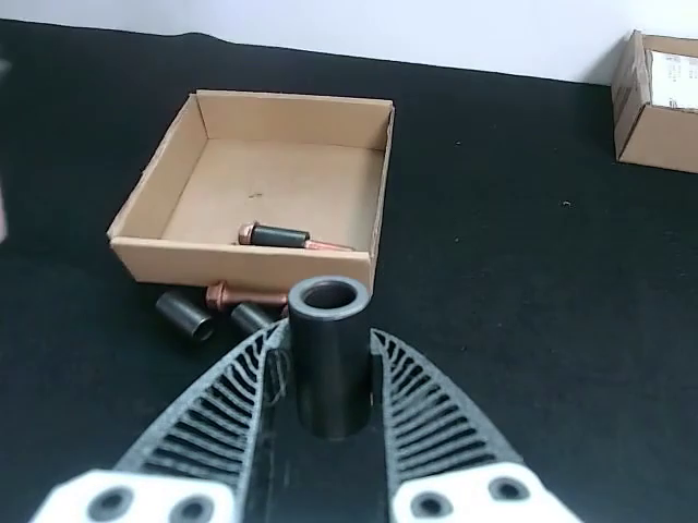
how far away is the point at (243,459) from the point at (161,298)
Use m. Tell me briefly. roughly 0.233 metres
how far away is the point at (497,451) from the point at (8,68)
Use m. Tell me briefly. roughly 0.607 metres
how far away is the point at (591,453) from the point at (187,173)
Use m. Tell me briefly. roughly 0.327 metres
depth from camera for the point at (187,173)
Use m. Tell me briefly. Estimated at 0.380 metres.
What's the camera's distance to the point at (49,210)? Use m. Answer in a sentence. It's roughly 0.367 metres from the lens.
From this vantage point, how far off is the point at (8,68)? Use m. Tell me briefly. About 0.497 metres from the camera.
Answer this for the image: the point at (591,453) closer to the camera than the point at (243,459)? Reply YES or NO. NO
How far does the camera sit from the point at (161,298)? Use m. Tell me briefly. Somewhere near 0.296 metres.
